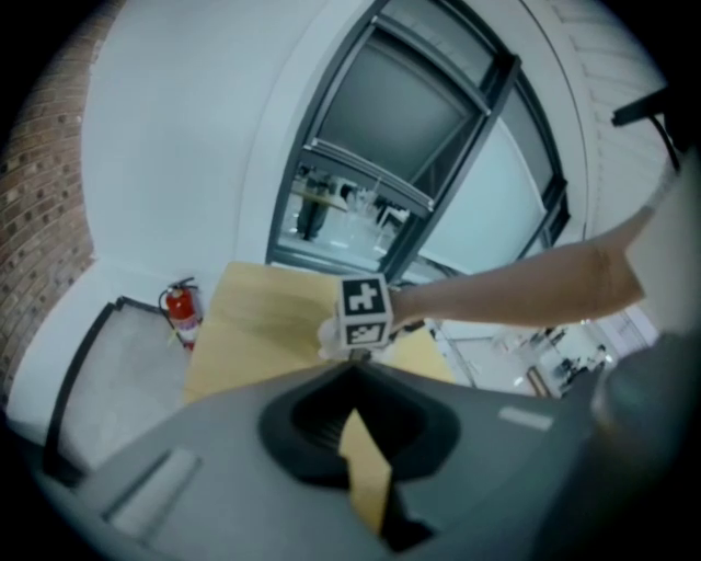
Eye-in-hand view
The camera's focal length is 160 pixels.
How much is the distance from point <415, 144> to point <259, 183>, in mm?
1069 mm
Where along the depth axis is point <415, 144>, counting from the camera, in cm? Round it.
91 cm
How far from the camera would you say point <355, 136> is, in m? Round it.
0.86 m
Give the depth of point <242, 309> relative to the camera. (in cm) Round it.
32 cm
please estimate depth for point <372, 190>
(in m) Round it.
0.84 m
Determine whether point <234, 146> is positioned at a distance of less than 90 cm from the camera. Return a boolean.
true
